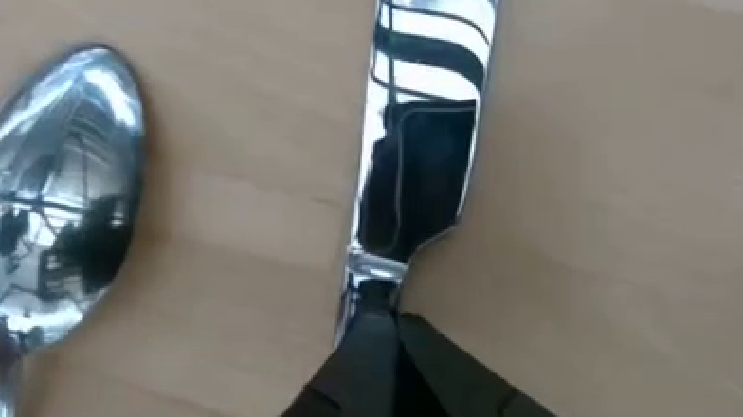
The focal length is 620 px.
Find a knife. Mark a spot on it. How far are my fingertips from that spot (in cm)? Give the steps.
Where the fingertips would meet: at (395, 339), depth ≈ 10.9 cm
Knife: at (425, 103), depth ≈ 9.4 cm
Forward = object depth - fingertip depth = 9.4 - 10.9 = -1.5 cm
Right of the fingertips ≈ 0.3 cm
Down from the fingertips ≈ -3.8 cm
Straight-line distance = sqrt(forward^2 + right^2 + down^2) = sqrt((-1.5)^2 + 0.3^2 + (-3.8)^2) = 4.1 cm
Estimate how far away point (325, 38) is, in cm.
9.7
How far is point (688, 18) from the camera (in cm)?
8.8
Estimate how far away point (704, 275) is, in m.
0.093
